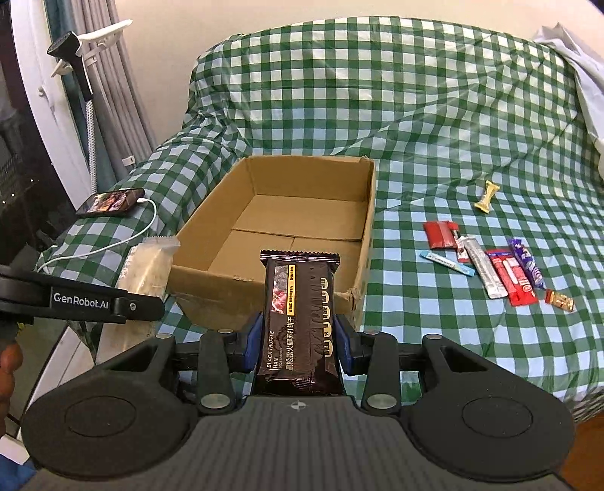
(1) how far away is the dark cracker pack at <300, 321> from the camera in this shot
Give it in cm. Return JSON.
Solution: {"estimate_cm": 11.9}
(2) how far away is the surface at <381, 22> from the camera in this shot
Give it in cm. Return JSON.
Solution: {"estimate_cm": 53.4}
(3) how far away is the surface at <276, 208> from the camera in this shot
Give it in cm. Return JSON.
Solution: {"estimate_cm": 60.0}
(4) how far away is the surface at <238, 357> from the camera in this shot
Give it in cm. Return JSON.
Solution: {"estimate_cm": 8.7}
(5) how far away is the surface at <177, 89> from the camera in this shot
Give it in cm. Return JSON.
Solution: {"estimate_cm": 88.1}
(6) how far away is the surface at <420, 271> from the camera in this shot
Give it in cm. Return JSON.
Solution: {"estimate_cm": 46.1}
